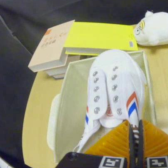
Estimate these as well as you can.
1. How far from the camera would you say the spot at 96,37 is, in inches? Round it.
15
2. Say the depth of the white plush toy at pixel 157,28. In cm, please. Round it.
29
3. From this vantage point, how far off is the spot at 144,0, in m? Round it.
0.44
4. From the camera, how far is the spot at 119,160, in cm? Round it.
7
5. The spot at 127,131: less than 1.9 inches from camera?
nope
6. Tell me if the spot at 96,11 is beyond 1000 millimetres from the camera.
nope
